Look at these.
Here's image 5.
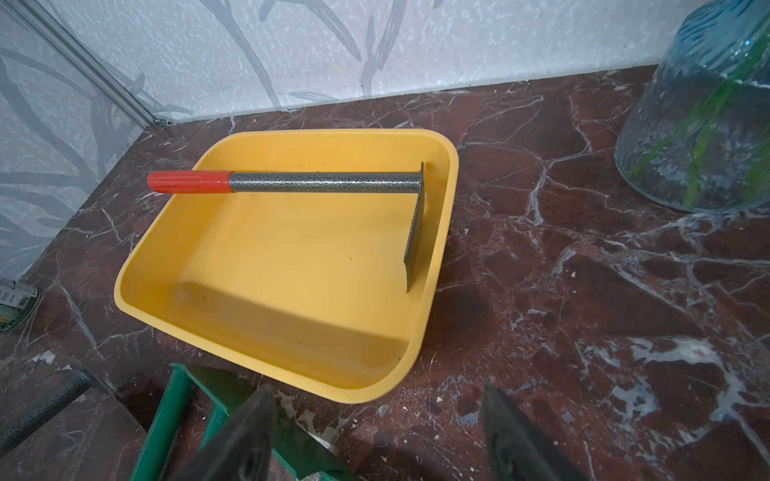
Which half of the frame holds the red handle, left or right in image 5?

left

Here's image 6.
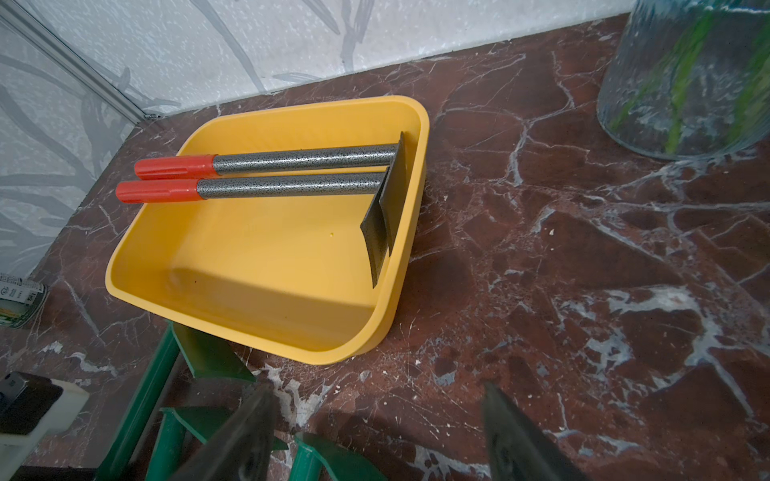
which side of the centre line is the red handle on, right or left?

left

